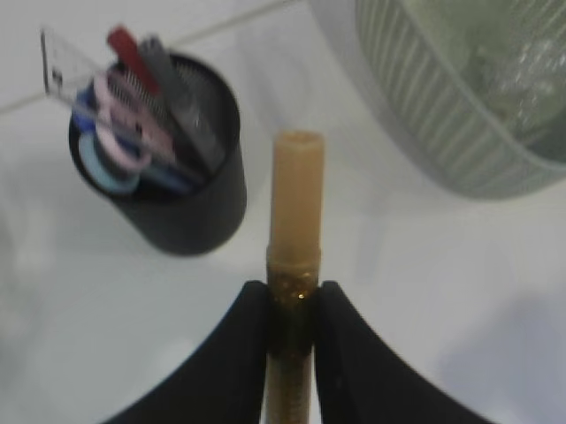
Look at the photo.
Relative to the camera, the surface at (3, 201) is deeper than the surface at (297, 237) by 201 millimeters.
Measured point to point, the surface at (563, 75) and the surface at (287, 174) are 306 millimeters apart.
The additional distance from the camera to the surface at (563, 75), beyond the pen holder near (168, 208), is 102 millimeters.
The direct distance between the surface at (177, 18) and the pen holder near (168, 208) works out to 211 millimeters.
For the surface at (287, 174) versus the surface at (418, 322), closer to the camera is the surface at (287, 174).
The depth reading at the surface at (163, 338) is 277 millimeters.
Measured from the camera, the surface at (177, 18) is 358 millimeters away.
